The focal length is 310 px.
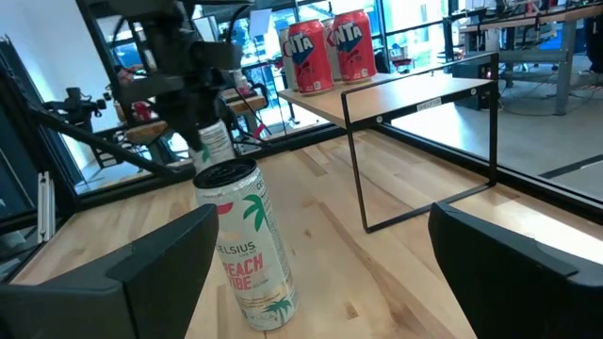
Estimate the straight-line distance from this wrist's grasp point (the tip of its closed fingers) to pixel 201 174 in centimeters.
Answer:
15.9

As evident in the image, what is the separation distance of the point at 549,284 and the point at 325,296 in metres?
0.267

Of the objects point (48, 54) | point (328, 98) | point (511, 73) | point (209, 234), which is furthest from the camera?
point (511, 73)

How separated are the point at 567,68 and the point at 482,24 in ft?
2.706

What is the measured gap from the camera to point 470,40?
3.292 m

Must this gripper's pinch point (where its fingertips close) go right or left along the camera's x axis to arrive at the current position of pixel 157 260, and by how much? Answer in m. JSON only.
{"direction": "left", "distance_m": 0.041}

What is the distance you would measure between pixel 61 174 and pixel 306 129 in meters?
0.580

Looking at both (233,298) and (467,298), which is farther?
(233,298)

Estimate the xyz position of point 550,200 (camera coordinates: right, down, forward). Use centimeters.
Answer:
(30.7, 4.0, 36.3)

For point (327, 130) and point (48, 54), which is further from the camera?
point (48, 54)

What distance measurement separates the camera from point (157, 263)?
0.066 metres

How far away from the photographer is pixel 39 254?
1.760 ft

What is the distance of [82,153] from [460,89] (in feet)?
8.350

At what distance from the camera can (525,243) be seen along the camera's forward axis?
7.7 centimetres

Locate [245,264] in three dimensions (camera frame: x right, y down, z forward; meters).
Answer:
(-0.042, 0.078, 0.243)

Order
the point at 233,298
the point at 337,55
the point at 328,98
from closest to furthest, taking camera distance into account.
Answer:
the point at 233,298
the point at 328,98
the point at 337,55

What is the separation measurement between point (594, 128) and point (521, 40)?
1.540 meters

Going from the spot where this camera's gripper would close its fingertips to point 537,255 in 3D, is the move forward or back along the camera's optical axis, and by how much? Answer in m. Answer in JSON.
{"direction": "back", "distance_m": 0.038}

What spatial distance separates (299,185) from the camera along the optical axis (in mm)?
564

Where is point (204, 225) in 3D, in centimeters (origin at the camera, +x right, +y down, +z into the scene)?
(-2.8, 1.7, 9.0)

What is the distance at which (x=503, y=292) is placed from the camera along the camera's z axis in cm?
7.9

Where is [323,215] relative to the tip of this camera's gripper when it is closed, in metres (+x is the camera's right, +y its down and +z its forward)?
(0.028, 0.053, 0.343)

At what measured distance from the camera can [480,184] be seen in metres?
0.435

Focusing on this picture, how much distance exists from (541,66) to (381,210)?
4282mm

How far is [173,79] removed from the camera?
12.84 inches

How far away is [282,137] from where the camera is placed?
80.2 centimetres

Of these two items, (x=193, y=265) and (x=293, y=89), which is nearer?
(x=193, y=265)
